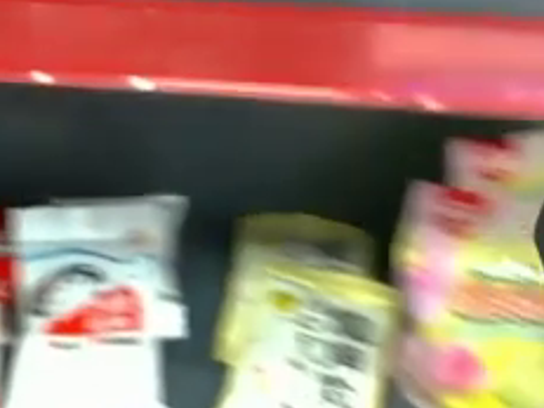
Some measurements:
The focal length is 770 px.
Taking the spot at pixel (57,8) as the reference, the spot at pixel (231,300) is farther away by 16.8 in.
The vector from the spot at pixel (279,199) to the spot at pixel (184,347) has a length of 8.1 in.
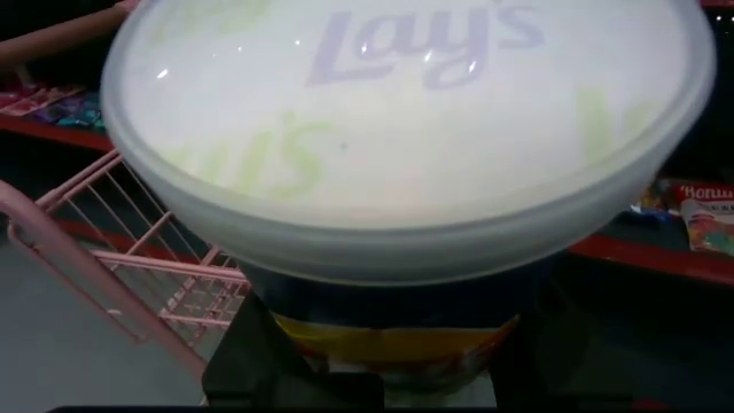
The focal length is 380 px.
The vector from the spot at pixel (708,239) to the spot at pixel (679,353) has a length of 19.2 in.
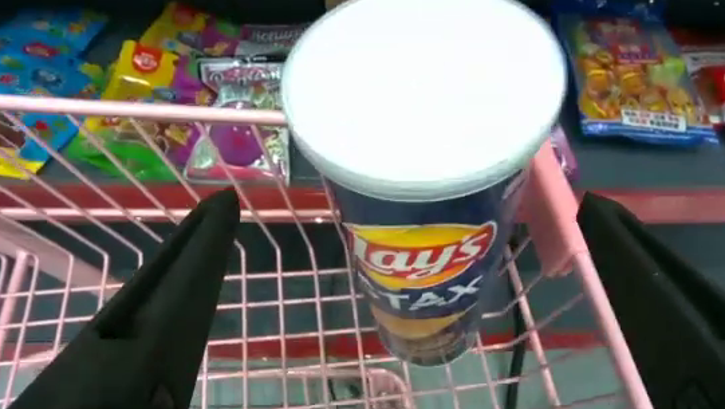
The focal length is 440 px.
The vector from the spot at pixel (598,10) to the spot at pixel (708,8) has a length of 7.5 in.
